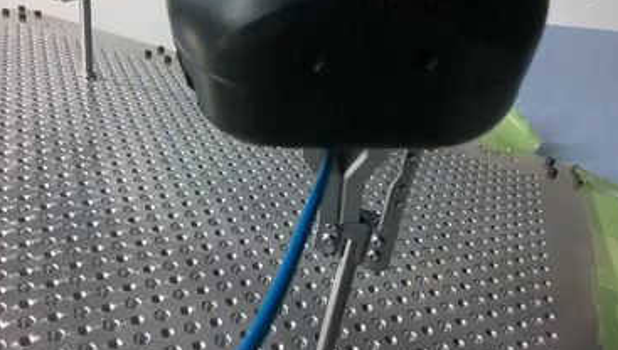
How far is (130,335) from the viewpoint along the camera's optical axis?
28.3 cm

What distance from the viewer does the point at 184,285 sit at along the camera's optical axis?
1.068 ft

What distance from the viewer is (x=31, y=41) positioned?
2.188 ft

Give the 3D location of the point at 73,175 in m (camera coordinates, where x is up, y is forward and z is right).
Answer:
(-0.001, 0.412, -0.190)

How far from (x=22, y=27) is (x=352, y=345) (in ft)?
2.165

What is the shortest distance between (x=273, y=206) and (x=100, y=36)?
463 mm

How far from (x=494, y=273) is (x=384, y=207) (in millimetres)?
240

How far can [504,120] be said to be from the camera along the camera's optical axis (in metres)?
0.674

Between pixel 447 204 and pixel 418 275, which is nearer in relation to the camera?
pixel 418 275

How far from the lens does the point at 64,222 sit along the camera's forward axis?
0.359 meters

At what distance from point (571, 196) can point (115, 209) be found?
45.3 cm

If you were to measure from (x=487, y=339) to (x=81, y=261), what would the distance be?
26.6cm

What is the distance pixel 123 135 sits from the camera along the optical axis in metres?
0.487

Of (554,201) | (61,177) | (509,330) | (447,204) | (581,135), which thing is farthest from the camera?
(581,135)

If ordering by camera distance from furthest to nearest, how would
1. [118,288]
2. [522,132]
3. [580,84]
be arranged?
[580,84] → [522,132] → [118,288]

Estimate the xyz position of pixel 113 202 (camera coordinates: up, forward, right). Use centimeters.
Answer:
(-2.1, 38.9, -14.9)

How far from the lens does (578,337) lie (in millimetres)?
348

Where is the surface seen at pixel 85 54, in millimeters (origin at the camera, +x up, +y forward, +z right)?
(137, 584, -255)

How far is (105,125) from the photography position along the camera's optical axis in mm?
498

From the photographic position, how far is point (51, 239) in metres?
0.342

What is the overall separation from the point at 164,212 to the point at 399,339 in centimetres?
19.7

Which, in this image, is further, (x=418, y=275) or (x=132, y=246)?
(x=418, y=275)
